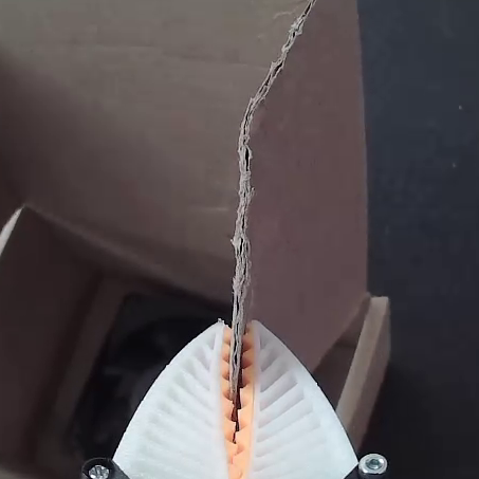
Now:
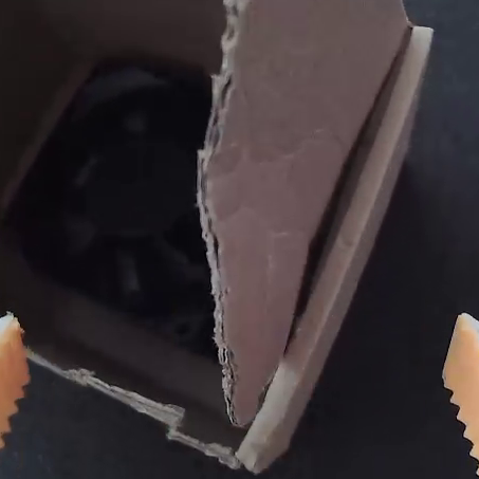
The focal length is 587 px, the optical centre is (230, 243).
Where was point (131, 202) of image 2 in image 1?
hidden
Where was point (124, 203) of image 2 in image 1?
hidden
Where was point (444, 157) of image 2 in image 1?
[425, 355]
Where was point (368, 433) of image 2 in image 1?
out of view
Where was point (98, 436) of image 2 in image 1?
out of view
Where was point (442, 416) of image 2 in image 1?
out of view
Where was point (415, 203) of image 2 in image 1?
[399, 399]
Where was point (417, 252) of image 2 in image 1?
[400, 438]
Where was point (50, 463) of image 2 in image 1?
out of view
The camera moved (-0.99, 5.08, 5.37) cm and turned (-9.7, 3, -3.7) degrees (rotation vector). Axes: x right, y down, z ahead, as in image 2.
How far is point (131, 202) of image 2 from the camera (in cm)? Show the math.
Same point in image 1: hidden, so can't triangulate
Depth by eye: about 24.3 cm
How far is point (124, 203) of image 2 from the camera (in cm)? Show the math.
Same point in image 1: hidden, so can't triangulate
Depth by eye: about 24.4 cm
